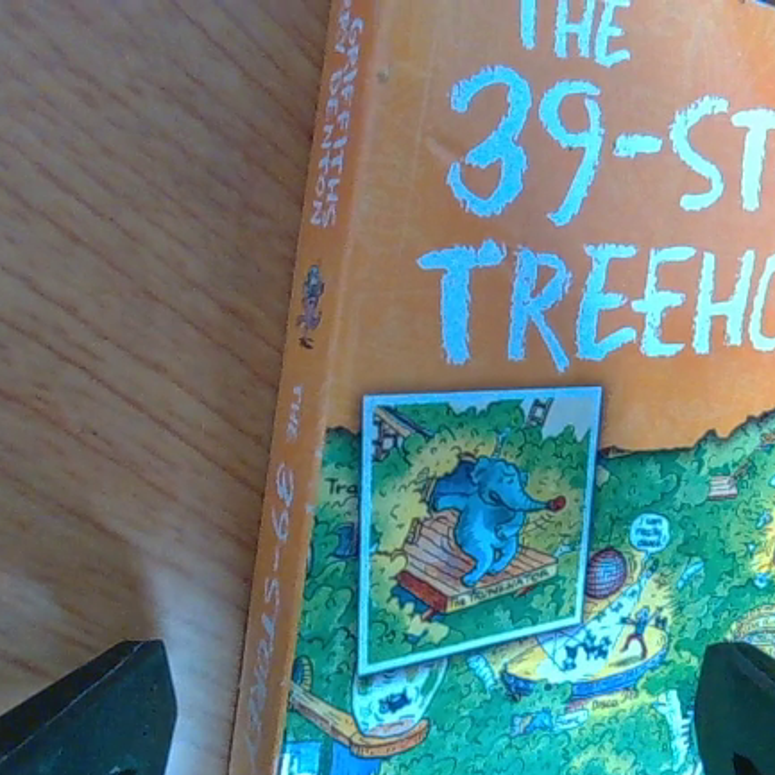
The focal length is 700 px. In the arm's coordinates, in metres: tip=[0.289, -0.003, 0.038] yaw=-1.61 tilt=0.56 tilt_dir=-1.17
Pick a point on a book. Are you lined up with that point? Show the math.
Book: pixel (616, 450)
Where the gripper would land: (421, 672)
Gap right in the image ~ 0.032 m
Gap up in the image ~ 0.029 m
Image right, in the arm's axes = (cos(yaw), sin(yaw)) = (cos(-1.61), sin(-1.61)) = (-0.039, -0.999)
Image up, in the arm's axes = (-sin(yaw), cos(yaw)) = (0.999, -0.039)
Move = gap right * image right + gap up * image up = 0.032 * (-0.039, -0.999) + 0.029 * (0.999, -0.039) = (0.028, -0.033) m
New position = tip + move = (0.289, -0.003) + (0.028, -0.033) = (0.317, -0.036) m
Distance to move = sqrt(0.028**2 + (-0.033)**2) = 0.043 m
Lined up (within 0.02 m)? 0.043 >= 0.02, so no
